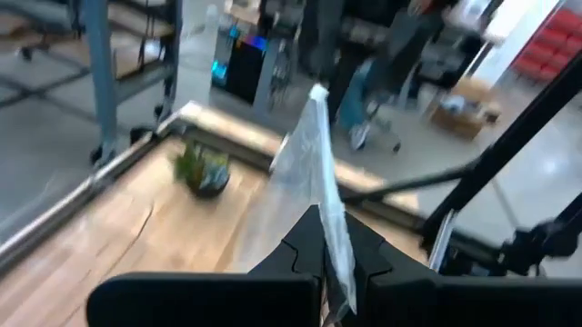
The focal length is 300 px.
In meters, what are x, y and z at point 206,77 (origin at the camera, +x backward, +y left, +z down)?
(-2.688, 0.787, -0.807)

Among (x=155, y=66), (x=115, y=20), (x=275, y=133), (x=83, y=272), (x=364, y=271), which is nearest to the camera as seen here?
(x=364, y=271)

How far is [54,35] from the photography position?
4.980 ft

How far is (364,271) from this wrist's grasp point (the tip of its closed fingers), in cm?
4.8

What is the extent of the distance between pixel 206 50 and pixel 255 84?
1.14 m

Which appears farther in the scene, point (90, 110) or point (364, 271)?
point (90, 110)

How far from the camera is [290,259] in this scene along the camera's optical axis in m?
0.06

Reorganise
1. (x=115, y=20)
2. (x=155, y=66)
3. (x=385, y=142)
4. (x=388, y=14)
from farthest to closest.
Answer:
(x=385, y=142) > (x=155, y=66) > (x=115, y=20) > (x=388, y=14)

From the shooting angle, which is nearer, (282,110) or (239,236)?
(239,236)

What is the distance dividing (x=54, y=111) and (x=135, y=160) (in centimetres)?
161.2

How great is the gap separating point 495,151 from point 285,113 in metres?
2.14

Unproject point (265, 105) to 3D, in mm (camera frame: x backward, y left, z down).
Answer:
(-2476, 226, -504)

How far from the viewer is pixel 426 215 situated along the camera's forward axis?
80.6 centimetres

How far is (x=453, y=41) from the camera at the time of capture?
23.1 cm

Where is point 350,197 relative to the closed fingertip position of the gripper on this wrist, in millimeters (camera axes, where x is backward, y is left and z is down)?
(-648, -138, 63)

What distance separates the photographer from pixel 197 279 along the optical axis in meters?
0.04

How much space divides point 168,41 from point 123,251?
1549 millimetres

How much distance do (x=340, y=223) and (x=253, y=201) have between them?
24.45 inches

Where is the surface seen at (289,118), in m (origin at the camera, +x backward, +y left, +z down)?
(-2.573, 0.029, -0.412)

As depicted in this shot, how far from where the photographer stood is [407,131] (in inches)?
116.33

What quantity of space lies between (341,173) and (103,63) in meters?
1.15

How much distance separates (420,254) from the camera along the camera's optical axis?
2.366ft

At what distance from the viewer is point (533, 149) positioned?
12.103 feet

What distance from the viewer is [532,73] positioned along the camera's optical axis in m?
4.06

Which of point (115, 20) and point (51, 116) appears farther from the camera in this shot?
point (51, 116)

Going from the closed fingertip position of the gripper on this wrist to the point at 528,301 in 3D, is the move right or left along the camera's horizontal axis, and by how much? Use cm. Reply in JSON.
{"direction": "right", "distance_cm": 1.8}

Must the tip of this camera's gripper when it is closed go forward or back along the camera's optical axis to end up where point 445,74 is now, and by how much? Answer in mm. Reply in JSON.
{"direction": "forward", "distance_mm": 139}
